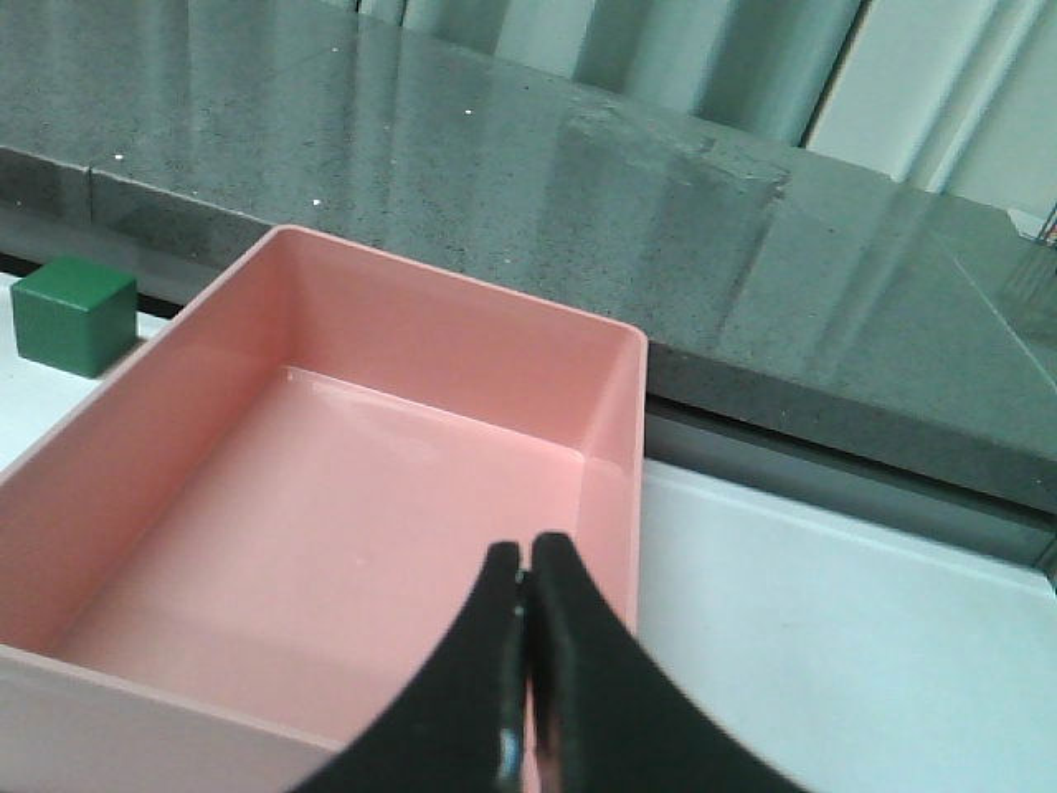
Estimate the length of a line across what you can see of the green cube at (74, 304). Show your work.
True span ≈ 7.2 cm
Edges: (74, 258), (74, 372)
Span in the image = 372 - 258 = 114 px
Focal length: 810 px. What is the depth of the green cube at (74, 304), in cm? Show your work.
Distance from the camera = focal length × true span / span in the image = 810 × 7.2 / 114 = 51.2 cm
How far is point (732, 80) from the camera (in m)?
1.077
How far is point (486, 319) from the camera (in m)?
0.514
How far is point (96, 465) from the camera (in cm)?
34.7
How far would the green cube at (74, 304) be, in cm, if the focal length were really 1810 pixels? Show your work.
Distance from the camera = focal length × true span / span in the image = 1810 × 7.2 / 114 = 114.3 cm
